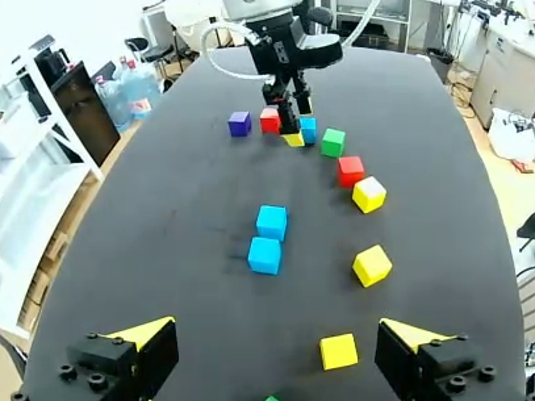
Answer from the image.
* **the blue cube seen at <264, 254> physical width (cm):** 3.6
